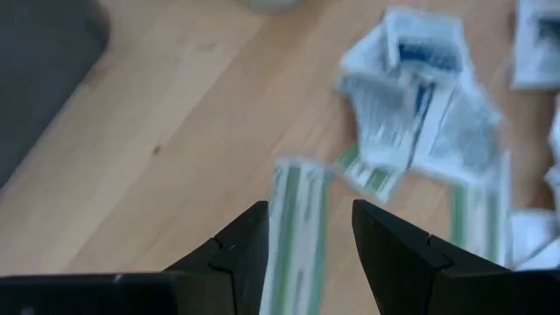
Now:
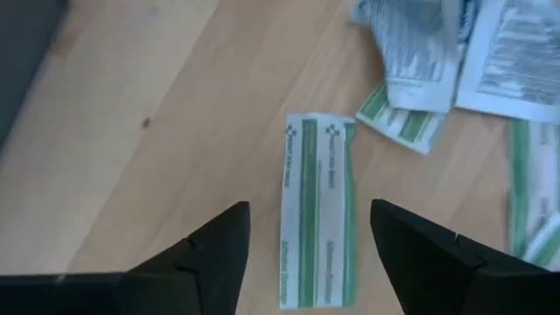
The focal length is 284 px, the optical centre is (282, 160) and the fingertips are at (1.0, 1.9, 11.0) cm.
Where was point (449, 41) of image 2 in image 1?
[408, 118]
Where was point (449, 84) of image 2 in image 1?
[407, 148]
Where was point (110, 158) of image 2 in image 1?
[119, 177]
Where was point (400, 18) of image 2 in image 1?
[373, 94]
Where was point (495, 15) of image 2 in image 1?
[443, 104]
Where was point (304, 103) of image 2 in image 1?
[291, 151]
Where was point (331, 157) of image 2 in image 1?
[309, 197]
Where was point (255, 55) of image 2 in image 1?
[255, 107]
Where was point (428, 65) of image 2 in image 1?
[391, 134]
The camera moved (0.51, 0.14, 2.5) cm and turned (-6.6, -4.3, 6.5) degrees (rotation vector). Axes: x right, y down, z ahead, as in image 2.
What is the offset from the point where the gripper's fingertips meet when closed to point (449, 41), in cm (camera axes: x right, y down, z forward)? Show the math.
Same point in image 1: (408, 118)
Lens distortion: small
Corrected for the turn = (408, 118) rotated by (6.6, 4.3, -6.5) degrees = (430, 65)
Parallax in y = 65 − 41 = 24 px
Pixels from centre = 65 − 160 = -95 px
Depth = (focal length × move down − pixels from centre × move ahead) / parallax = (284 × 0.14 − (-95) × 2.5) / 24 = (39.76 − (-237.5)) / 24 = 277.26 / 24 = 11.6 cm
Right of the camera = (x − centre x) × depth / focal length = (449 − 282) × 11.6 / 284 = 6.8 cm
Down from the camera = (y − centre y) × depth / focal length = (41 − 160) × 11.6 / 284 = -4.9 cm
From the fingertips = (right, down, depth) − fingertips = (6.8, -4.9, 11.6) − (1.0, 1.9, 11.0) = (5.8, -6.8, 0.6) cm
Between the fingers? no
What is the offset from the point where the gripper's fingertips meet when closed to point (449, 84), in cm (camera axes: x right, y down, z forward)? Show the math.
Same point in image 1: (407, 148)
Lens distortion: small
Corrected for the turn = (407, 148) rotated by (6.6, 4.3, -6.5) degrees = (431, 98)
Parallax in x = 431 − 449 = -18 px
Pixels from centre = 431 − 282 = 149 px
Depth = (focal length × move right − pixels from centre × move ahead) / parallax = (284 × 0.51 − 149 × 2.5) / (-18) = (144.84 − 372.5) / (-18) = -227.66 / (-18) = 12.6 cm
Right of the camera = (x − centre x) × depth / focal length = (449 − 282) × 12.6 / 284 = 7.4 cm
Down from the camera = (y − centre y) × depth / focal length = (84 − 160) × 12.6 / 284 = -3.4 cm
From the fingertips = (right, down, depth) − fingertips = (7.4, -3.4, 12.6) − (1.0, 1.9, 11.0) = (6.4, -5.3, 1.6) cm
Between the fingers? no
